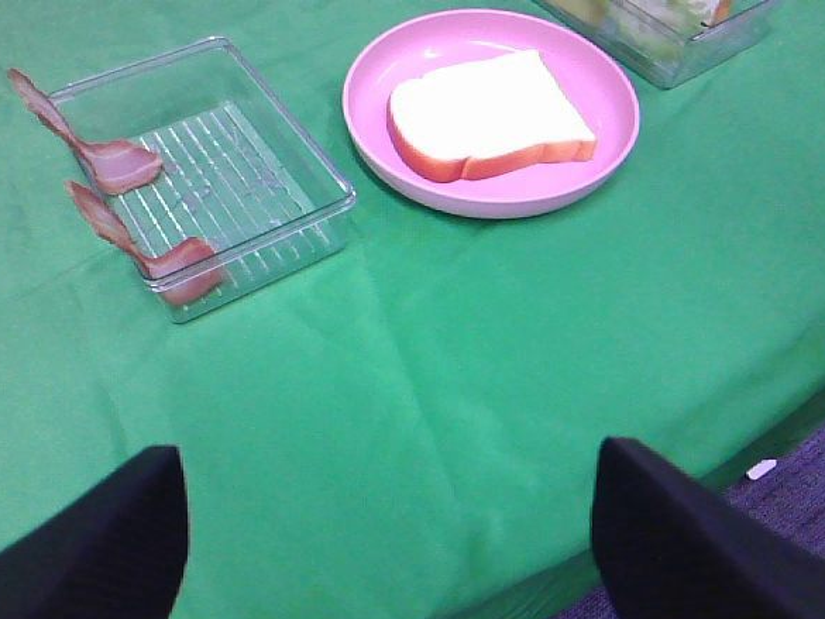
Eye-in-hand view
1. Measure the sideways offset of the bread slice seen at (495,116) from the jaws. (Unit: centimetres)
8.2 cm right
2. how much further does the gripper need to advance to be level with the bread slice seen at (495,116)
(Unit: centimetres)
About 40.6 cm
